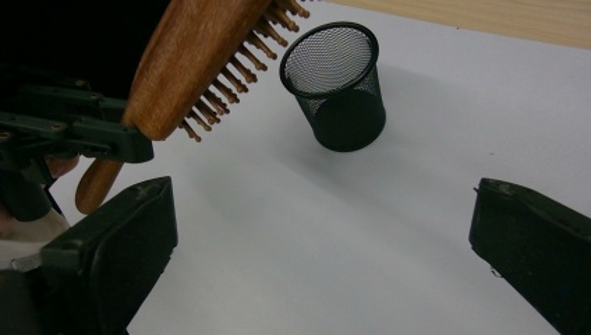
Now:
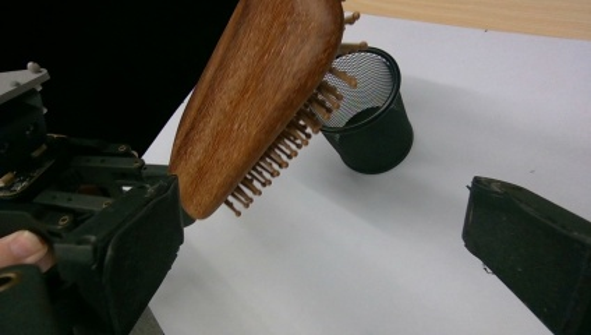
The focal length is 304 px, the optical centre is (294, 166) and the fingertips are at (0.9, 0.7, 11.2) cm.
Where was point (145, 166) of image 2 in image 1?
[102, 99]
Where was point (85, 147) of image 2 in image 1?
[36, 76]
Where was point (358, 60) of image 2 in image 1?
[339, 35]
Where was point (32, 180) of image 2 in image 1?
out of view
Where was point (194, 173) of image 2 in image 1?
[151, 91]
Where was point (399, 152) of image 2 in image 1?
[371, 131]
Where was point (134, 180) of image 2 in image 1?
[90, 115]
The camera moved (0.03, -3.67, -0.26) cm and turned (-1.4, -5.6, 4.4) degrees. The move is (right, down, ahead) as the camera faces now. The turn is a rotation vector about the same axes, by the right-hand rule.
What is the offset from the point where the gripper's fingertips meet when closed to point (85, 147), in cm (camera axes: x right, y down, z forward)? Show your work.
Match in image 1: (36, 76)
Lens distortion: small
With the camera's turn undone = (36, 76) rotated by (1.4, 5.6, -4.4) degrees = (76, 93)
Shift in y = 93 − 147 = -54 px
Pixels from centre = 93 − 166 = -73 px
Depth = (focal length × move down − pixels from centre × move ahead) / shift = (304 × (-3.67) − (-73) × (-0.26)) / (-54) = (-1115.68 − 18.98) / (-54) = -1134.66 / (-54) = 21.0 cm
Right of the camera ≈ -14.6 cm
Down from the camera ≈ -1.4 cm
Offset = (right, down, depth) − fingertips = (-14.6, -1.4, 21.0) − (0.9, 0.7, 11.2) = (-15.5, -2.1, 9.8) cm
Between the fingers? no
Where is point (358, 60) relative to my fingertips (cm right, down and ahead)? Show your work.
Match in image 1: (339, 35)
Lens distortion: small
With the camera's turn undone = (339, 35) rotated by (1.4, 5.6, -4.4) degrees = (360, 19)
Shift in y = 19 − 60 = -41 px
Pixels from centre = 19 − 166 = -147 px
Depth = (focal length × move down − pixels from centre × move ahead) / shift = (304 × (-3.67) − (-147) × (-0.26)) / (-41) = (-1115.68 − 38.22) / (-41) = -1153.9 / (-41) = 28.1 cm
Right of the camera = (x − centre x) × depth / focal length = (358 − 294) × 28.1 / 304 = 5.9 cm
Down from the camera = (y − centre y) × depth / focal length = (60 − 166) × 28.1 / 304 = -9.8 cm
Offset = (right, down, depth) − fingertips = (5.9, -9.8, 28.1) − (0.9, 0.7, 11.2) = (5.0, -10.5, 16.9) cm
Between the fingers? no
